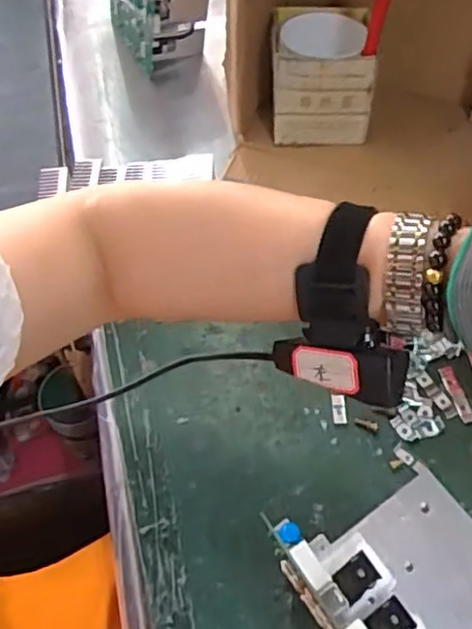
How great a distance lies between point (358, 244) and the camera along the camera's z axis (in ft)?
0.990

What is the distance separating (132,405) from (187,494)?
8.5 centimetres

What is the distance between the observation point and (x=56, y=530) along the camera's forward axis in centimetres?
94.2

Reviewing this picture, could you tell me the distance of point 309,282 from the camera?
30.8 centimetres

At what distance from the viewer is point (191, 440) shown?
0.509 metres

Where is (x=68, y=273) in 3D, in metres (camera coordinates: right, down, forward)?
(-0.094, -0.024, 0.350)

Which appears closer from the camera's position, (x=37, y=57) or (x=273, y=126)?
(x=273, y=126)

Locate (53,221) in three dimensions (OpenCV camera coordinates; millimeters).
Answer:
(-102, -53, 347)

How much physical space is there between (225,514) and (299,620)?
0.281 feet

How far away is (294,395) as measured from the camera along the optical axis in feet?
1.721

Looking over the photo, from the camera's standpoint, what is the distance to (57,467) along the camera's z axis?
0.921m

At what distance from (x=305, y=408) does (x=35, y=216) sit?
0.272m

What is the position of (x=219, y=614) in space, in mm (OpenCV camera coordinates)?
(-11, 199, 439)

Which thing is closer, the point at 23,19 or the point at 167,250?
the point at 167,250

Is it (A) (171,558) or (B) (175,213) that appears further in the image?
(A) (171,558)

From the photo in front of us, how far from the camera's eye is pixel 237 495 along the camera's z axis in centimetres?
48.8

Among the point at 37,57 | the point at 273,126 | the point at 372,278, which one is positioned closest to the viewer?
the point at 372,278

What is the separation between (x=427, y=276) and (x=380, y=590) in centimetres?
15.4

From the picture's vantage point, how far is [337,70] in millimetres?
621

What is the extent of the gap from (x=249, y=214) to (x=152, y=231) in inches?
2.18

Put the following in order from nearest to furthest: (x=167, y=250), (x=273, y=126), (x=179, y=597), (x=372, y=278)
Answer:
(x=372, y=278) → (x=167, y=250) → (x=179, y=597) → (x=273, y=126)

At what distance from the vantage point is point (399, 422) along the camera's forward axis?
0.507 meters

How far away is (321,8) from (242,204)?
45.4 centimetres
